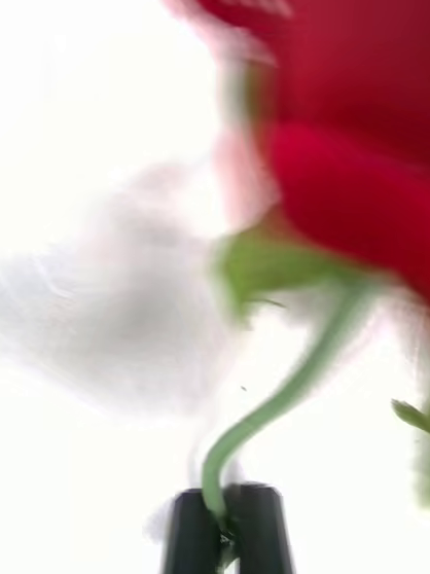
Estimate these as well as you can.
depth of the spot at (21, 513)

10.3 centimeters

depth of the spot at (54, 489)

10.1 centimeters

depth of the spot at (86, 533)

10.4 centimeters

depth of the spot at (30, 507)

10.2 centimeters

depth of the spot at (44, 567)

10.6 centimeters

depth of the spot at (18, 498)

10.2 centimeters

